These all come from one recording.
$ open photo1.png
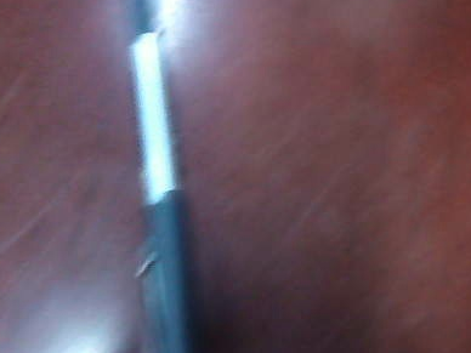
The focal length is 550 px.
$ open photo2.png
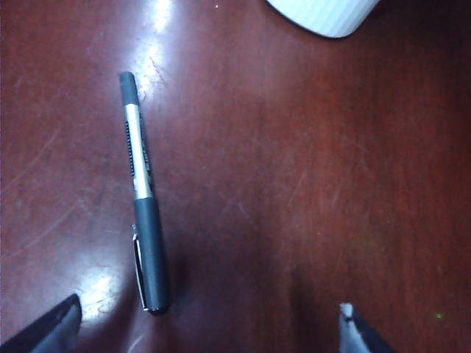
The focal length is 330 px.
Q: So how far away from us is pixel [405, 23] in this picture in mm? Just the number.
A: 276
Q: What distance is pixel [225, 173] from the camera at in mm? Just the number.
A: 202
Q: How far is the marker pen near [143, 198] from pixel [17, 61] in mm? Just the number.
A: 113
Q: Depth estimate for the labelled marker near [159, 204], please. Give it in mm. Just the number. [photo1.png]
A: 177
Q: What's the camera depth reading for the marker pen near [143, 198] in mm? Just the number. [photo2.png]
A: 180
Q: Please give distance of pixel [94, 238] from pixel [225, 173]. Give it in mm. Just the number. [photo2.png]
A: 81
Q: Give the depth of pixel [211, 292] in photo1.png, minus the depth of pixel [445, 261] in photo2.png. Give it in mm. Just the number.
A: -39
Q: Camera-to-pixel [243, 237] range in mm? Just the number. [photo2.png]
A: 193
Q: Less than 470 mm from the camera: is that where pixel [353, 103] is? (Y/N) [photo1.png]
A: Y
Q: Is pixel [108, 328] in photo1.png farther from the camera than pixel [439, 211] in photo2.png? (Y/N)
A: N
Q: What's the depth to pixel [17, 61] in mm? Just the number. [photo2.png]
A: 197
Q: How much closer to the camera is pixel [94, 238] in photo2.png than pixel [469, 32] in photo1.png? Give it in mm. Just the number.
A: 40
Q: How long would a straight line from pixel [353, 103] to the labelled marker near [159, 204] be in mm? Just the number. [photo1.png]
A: 80
